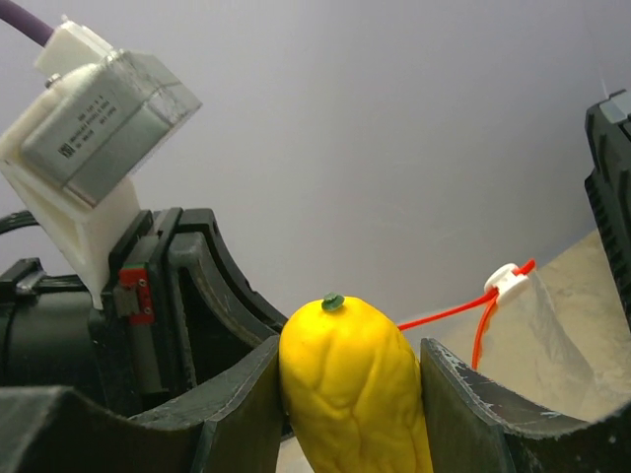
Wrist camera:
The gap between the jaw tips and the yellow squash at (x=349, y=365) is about 1.2 inches.
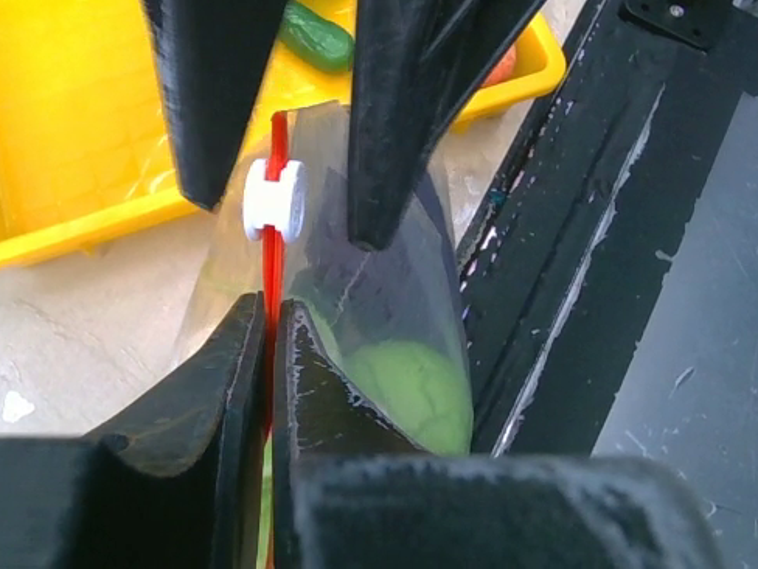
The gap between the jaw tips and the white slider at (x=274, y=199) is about 1.2 inches.
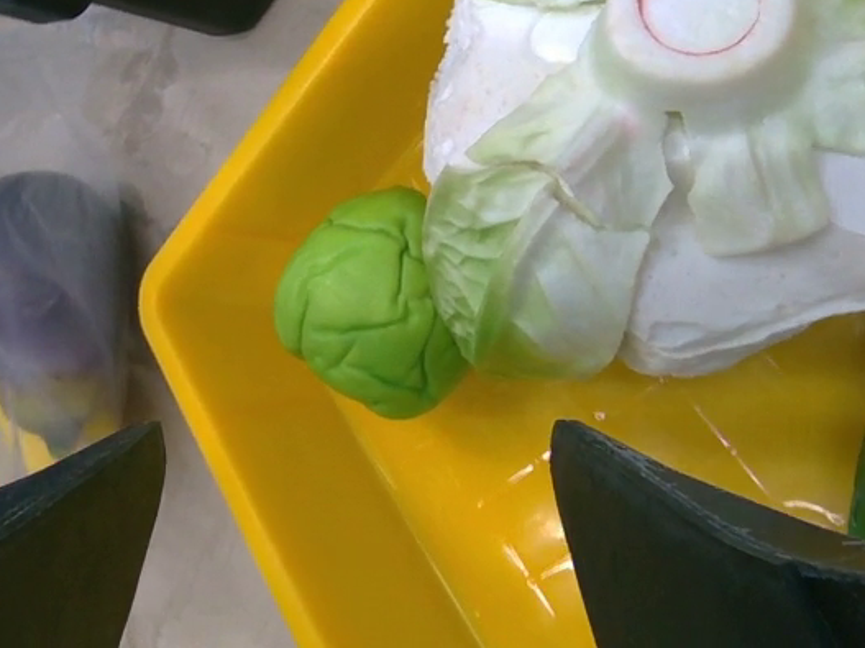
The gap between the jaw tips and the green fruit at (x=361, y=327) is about 2.2 inches.
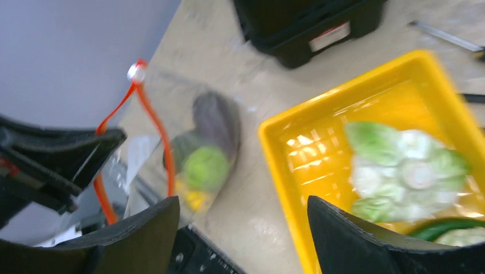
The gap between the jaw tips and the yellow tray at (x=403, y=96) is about 12.9 inches.
